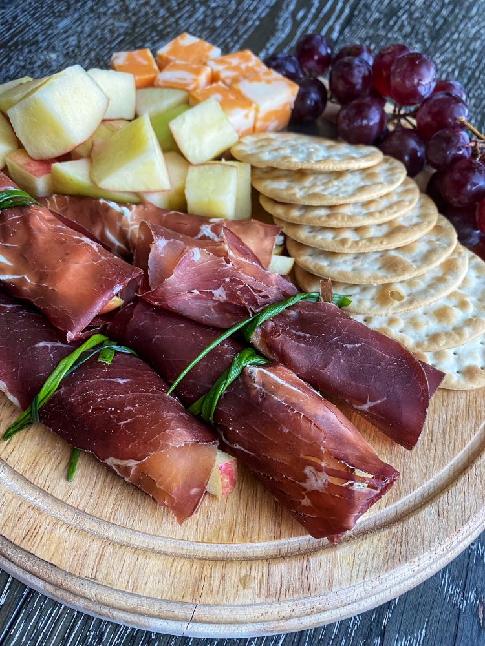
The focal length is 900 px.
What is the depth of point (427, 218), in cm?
36.3
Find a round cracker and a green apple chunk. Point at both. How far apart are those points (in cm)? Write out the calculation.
Round cracker: at (396, 290), depth ≈ 34.7 cm
Green apple chunk: at (59, 113), depth ≈ 35.0 cm
Difference across the image ≈ 14.8 cm
Depth difference = 35.0 - 34.7 = 0.3 cm
Distance = sqrt(difference across the image^2 + depth difference^2) = sqrt(14.8^2 + 0.3^2) = 14.8 cm
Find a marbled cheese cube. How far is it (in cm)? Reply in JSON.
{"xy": [229, 106], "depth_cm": 38.8}
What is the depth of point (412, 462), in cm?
31.8
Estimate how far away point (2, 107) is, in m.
0.363
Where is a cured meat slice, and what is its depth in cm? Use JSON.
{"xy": [290, 331], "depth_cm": 31.8}
